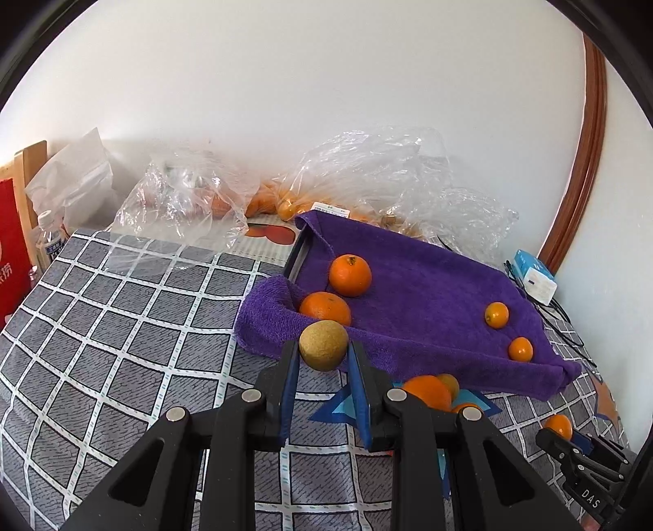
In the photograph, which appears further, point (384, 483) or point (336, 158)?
point (336, 158)

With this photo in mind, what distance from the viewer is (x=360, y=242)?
326 millimetres

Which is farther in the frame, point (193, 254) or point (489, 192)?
point (489, 192)

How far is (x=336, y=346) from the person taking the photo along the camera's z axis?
111 millimetres

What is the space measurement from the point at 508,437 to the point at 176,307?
0.312 m

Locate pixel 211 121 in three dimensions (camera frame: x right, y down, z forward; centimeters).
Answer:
(-20.6, -29.8, 35.8)

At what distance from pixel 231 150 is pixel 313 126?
155mm

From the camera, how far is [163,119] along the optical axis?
1.112 feet

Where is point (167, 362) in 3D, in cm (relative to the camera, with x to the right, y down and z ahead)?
(-10.9, 5.5, 14.5)

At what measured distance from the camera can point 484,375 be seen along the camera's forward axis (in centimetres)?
17.5

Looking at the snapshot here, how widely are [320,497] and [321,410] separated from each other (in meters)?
0.060

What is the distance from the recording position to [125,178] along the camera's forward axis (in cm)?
39.5

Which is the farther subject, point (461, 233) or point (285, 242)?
point (461, 233)

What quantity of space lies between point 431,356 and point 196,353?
6.68 inches

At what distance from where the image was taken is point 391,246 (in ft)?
1.087

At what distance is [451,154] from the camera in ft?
1.303

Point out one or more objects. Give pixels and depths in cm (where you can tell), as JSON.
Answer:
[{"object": "brown-green kiwi", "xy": [323, 344], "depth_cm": 11.0}, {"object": "purple towel tray", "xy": [429, 286], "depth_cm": 30.4}, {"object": "bottle", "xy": [49, 241]}, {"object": "red bag", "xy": [10, 253]}]

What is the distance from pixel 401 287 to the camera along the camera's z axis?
0.934 feet
